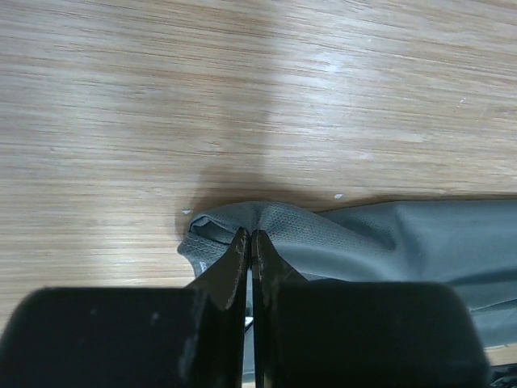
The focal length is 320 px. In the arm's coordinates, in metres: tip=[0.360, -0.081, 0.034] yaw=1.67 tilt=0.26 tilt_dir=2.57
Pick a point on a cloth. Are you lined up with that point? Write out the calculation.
Cloth: pixel (458, 244)
Where the gripper would land: (247, 214)
Gap right in the picture ≈ 0.152 m
Gap up in the picture ≈ -0.058 m
Picture right, in the arm's axes = (cos(yaw), sin(yaw)) = (cos(1.67), sin(1.67)) = (-0.099, 0.995)
Picture up, in the arm's axes = (-sin(yaw), cos(yaw)) = (-0.995, -0.099)
Move = gap right * picture right + gap up * picture up = 0.152 * (-0.099, 0.995) + (-0.058) * (-0.995, -0.099) = (0.043, 0.157) m
Goal = tip + move = (0.360, -0.081) + (0.043, 0.157) = (0.403, 0.076) m
Length of the move = sqrt(0.043^2 + 0.157^2) = 0.163 m
Lined up (within 0.02 m)? 0.163 >= 0.02, so no
